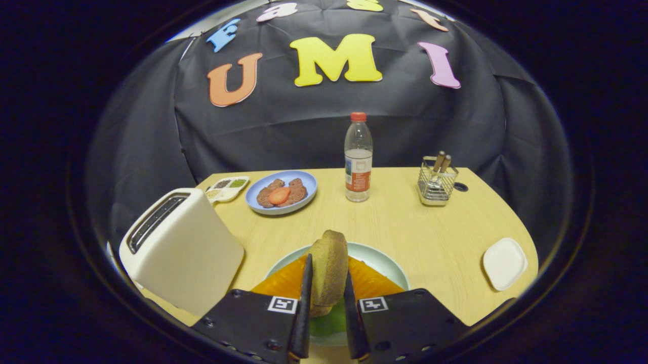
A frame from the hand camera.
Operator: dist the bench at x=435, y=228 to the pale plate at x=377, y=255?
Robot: 0.166 m
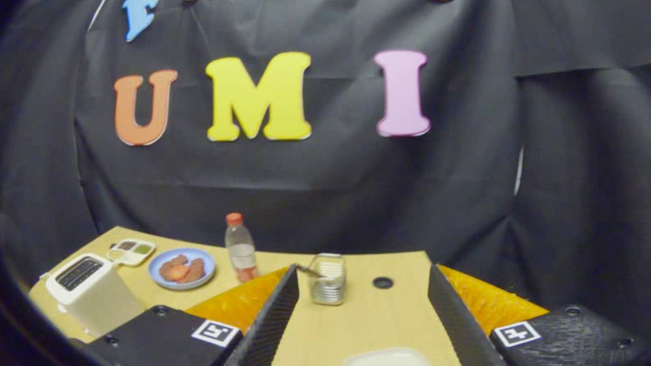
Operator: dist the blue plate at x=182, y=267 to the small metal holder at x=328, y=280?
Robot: 0.420 m
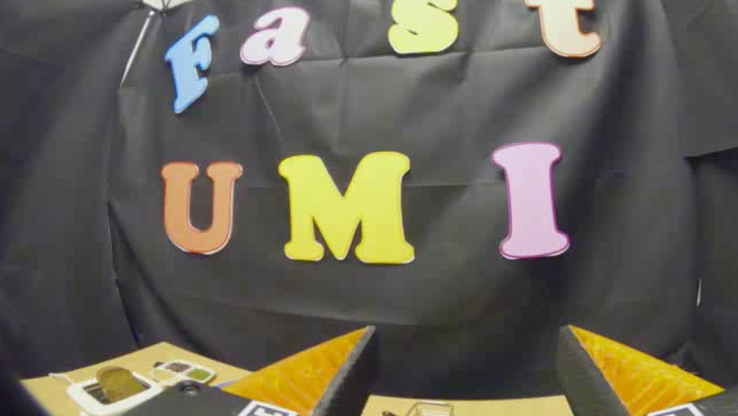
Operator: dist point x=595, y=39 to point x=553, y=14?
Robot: 0.144 m
